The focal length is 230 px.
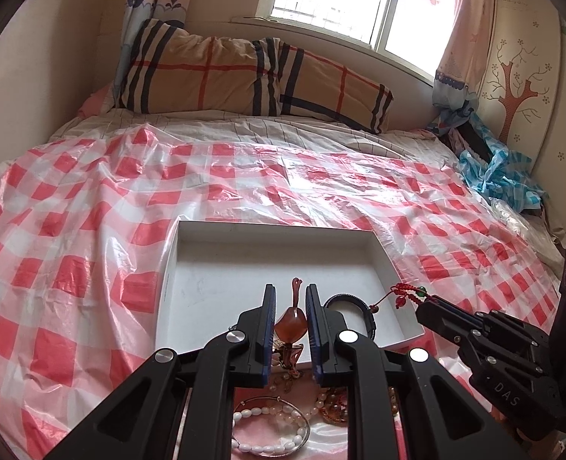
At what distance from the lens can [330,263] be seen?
1.072 ft

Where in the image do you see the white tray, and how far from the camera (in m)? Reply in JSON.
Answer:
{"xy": [198, 259], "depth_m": 0.284}

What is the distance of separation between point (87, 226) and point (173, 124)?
0.544m

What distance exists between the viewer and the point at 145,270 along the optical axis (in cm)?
24.8

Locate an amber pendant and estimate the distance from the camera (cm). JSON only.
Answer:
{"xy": [290, 321], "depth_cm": 11.4}

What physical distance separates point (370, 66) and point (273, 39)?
0.511 metres

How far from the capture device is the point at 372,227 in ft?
1.284

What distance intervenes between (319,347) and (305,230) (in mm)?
257

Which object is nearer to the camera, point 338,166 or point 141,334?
point 141,334

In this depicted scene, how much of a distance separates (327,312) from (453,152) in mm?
1468

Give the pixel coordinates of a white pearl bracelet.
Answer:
(268, 429)

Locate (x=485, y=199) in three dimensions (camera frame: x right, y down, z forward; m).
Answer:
(0.884, -0.140, 0.736)

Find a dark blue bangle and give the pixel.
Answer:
(355,301)

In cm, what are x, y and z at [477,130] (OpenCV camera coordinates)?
(118.9, -61.8, 96.9)

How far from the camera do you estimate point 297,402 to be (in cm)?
17.5

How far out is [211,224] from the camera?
293mm

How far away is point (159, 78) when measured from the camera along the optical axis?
24.31 inches

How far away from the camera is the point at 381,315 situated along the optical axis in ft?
0.908

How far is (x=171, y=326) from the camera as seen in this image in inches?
8.30

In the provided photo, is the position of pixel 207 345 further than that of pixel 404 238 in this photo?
No

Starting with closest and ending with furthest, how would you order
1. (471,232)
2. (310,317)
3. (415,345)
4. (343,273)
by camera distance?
(310,317) → (415,345) → (343,273) → (471,232)
